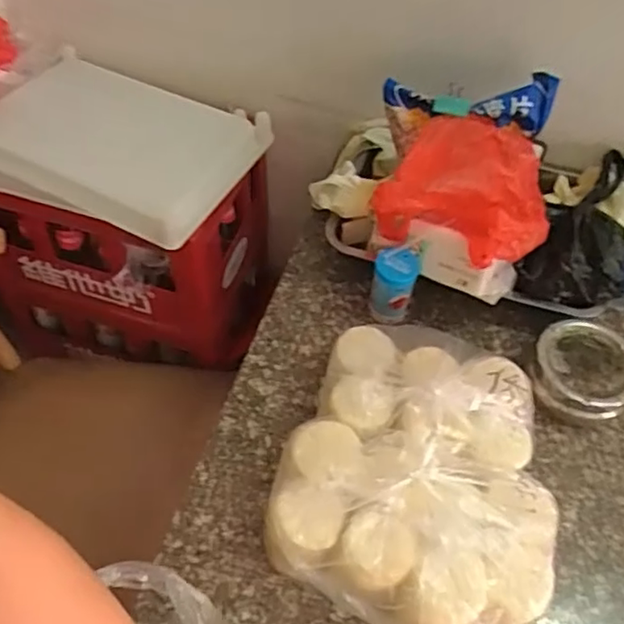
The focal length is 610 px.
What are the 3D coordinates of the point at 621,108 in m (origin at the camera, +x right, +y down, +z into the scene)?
(0.396, -0.260, 0.782)

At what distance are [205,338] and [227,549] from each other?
51.8cm

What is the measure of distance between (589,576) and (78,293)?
0.833 m

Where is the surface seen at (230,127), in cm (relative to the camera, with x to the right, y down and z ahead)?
(-11.8, -26.6, 88.1)

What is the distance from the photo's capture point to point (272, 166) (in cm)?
102.8

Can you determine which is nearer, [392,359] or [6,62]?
[392,359]

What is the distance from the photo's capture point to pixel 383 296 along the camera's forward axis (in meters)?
0.711

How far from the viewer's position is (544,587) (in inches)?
20.24

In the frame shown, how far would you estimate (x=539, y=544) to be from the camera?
53.2 cm

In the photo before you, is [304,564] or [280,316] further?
[280,316]

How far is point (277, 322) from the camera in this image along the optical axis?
0.742m

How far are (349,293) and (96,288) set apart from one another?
45.2 cm

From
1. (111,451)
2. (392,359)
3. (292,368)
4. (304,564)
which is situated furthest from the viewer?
(111,451)

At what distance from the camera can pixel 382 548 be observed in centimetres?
53.0

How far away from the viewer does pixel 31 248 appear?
95.7cm

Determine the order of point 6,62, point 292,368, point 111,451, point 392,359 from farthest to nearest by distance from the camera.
point 111,451, point 6,62, point 292,368, point 392,359

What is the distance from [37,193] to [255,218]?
1.239 ft

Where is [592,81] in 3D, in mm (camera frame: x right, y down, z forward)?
(347, -286, 757)

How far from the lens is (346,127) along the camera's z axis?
0.915 m

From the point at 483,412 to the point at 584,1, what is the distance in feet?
2.067

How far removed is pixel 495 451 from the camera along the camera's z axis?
1.960 feet

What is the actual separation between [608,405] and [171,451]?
637 mm

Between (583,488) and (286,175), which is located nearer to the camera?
(583,488)
